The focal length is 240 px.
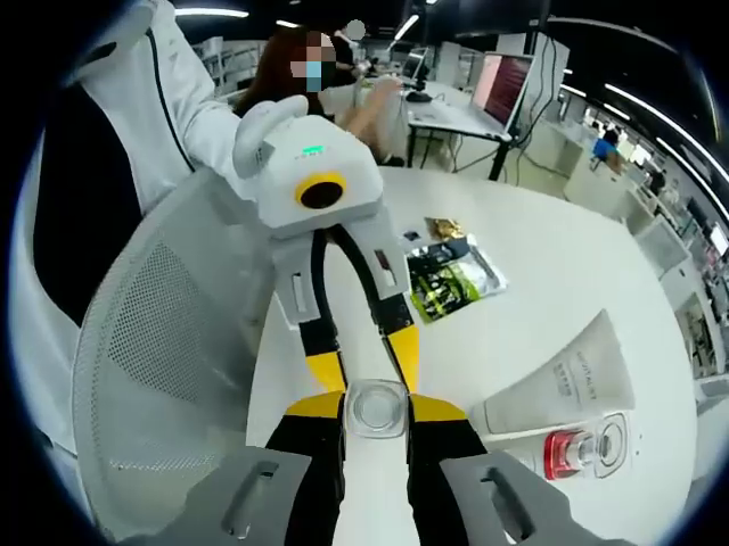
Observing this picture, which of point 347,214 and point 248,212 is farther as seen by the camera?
point 248,212

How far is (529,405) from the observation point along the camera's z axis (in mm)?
137

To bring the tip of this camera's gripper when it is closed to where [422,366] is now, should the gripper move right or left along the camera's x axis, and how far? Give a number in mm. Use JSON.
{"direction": "right", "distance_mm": 38}

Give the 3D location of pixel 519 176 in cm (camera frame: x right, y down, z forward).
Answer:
(166.7, -126.9, 228.8)

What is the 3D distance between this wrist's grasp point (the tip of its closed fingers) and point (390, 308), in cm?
4.9

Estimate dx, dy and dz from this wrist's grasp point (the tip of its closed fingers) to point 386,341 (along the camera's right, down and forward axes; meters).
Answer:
(-0.006, -0.017, 0.027)

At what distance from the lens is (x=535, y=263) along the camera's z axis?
376 millimetres

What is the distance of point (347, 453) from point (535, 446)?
173mm

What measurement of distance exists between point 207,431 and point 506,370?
39.5 cm

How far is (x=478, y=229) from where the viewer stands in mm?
418

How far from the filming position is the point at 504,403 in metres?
0.170

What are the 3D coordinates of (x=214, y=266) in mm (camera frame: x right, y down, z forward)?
(-215, -23, 261)

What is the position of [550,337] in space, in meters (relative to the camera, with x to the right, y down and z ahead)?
(0.256, 0.080, 0.286)

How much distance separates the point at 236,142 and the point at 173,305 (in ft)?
0.699

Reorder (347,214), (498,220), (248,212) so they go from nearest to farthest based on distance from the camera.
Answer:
(347,214)
(248,212)
(498,220)

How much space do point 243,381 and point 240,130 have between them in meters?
0.330

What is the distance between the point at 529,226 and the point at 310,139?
1.656 feet

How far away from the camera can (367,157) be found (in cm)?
10.6

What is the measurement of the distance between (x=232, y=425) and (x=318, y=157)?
1.174 feet

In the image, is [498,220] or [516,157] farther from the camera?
[516,157]

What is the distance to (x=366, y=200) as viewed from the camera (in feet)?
0.442

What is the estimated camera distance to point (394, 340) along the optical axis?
153 millimetres

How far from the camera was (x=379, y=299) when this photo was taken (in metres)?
0.157

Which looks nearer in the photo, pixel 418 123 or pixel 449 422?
pixel 449 422

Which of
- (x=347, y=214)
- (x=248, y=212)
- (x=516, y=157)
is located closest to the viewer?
(x=347, y=214)

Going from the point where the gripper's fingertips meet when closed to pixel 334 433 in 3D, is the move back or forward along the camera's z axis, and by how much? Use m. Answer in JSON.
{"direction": "back", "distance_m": 0.059}

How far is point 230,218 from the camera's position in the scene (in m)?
0.272
